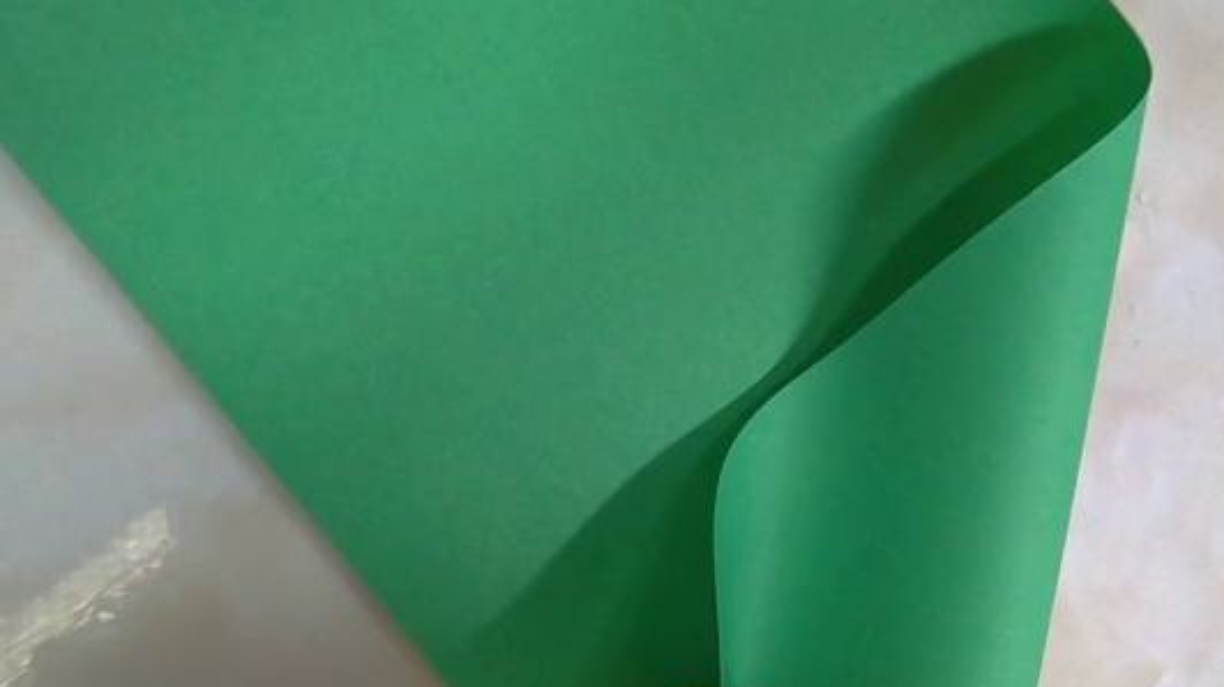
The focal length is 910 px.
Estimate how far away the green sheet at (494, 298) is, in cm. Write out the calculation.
Real size ≈ 10.3 cm
Edge pixels: (112, 271), (1098, 341)
Size in the image = √((1098 − 112)² + (341 − 271)²) = 988 px
Distance from the camera = focal length × real size ÷ size in the image = 910 × 10.3 ÷ 988 = 9.5 cm
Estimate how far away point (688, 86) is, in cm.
9.0
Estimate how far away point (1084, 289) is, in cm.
10.9
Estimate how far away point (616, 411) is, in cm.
8.9
